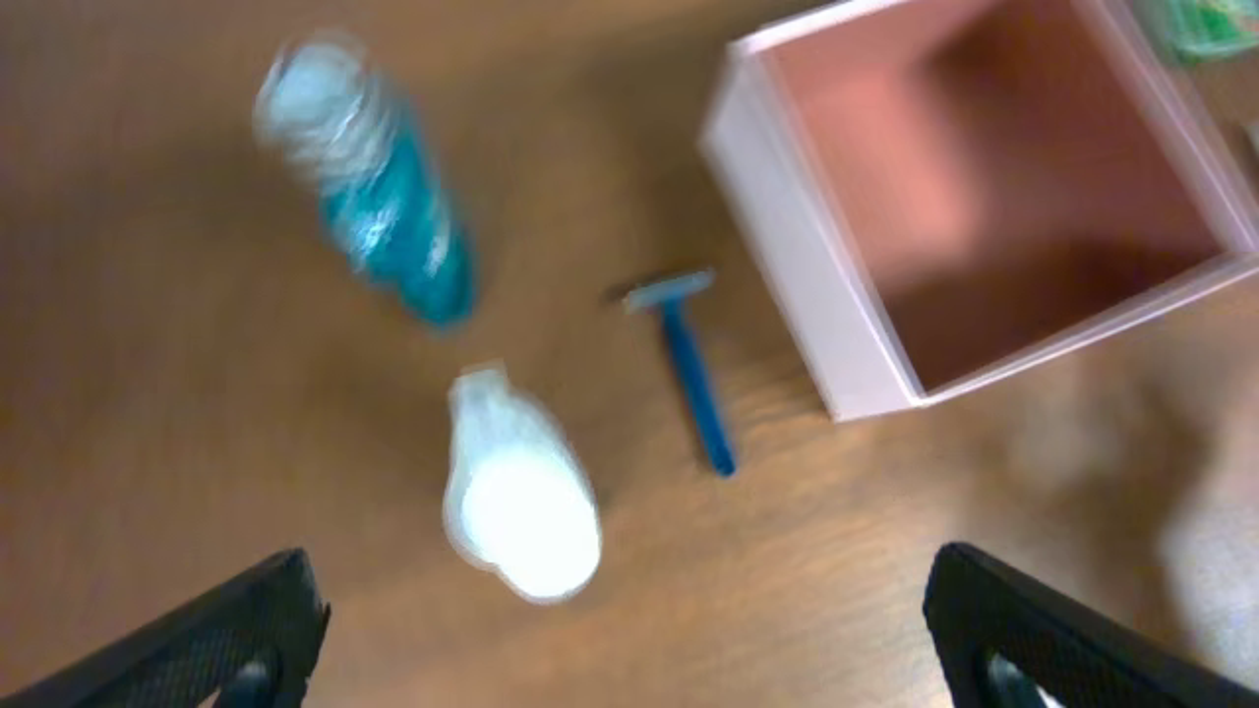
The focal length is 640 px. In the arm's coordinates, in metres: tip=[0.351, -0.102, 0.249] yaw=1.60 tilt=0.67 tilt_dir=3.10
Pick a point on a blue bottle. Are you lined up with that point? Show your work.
Blue bottle: pixel (335, 117)
Where the gripper would land if lowered vertically: (602, 515)
Offset right in the picture ≈ -0.089 m
Offset up in the picture ≈ 0.128 m
Picture right, in the arm's axes = (cos(yaw), sin(yaw)) = (cos(1.60), sin(1.60)) = (-0.029, 1.000)
Picture up, in the arm's axes = (-sin(yaw), cos(yaw)) = (-1.000, -0.029)
Move = offset right * picture right + offset up * picture up = -0.089 * (-0.029, 1.000) + 0.128 * (-1.000, -0.029) = (-0.125, -0.093) m
New position = tip + move = (0.351, -0.102) + (-0.125, -0.093) = (0.226, -0.195) m
Length of the move = sqrt((-0.125)^2 + (-0.093)^2) = 0.156 m
Lined up (within 0.02 m)? 0.156 >= 0.02, so no
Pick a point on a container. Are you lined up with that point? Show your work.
Container: pixel (972, 160)
Where the gripper would land if lowered vertically: (602, 515)
Offset right in the picture ≈ 0.230 m
Offset up in the picture ≈ 0.218 m
Picture right, in the arm's axes = (cos(yaw), sin(yaw)) = (cos(1.60), sin(1.60)) = (-0.029, 1.000)
Picture up, in the arm's axes = (-sin(yaw), cos(yaw)) = (-1.000, -0.029)
Move = offset right * picture right + offset up * picture up = 0.230 * (-0.029, 1.000) + 0.218 * (-1.000, -0.029) = (-0.225, 0.224) m
New position = tip + move = (0.351, -0.102) + (-0.225, 0.224) = (0.126, 0.122) m
Length of the move = sqrt((-0.225)^2 + 0.224^2) = 0.317 m
Lined up (within 0.02 m)? 0.317 >= 0.02, so no
